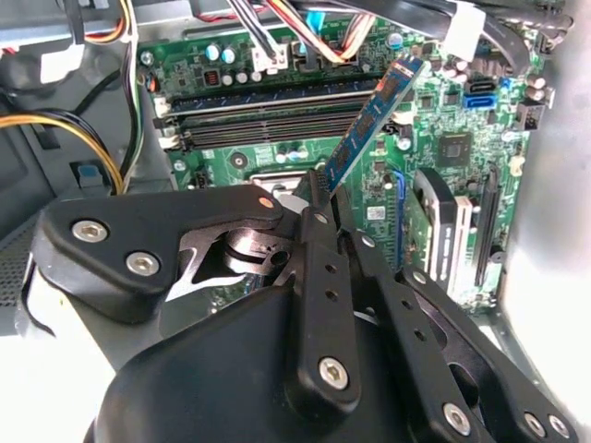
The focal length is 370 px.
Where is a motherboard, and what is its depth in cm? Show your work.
Pixel: (452, 138)
Opposite edges: (139, 71), (519, 176)
Size in the image = √((519 − 139)² + (176 − 71)²) = 394 px
Real size ≈ 25.8 cm
Depth = focal length × real size ÷ size in the image = 370 × 25.8 ÷ 394 = 24.2 cm
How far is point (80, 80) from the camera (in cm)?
24.5
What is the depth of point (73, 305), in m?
0.070
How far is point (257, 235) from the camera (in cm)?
11.3
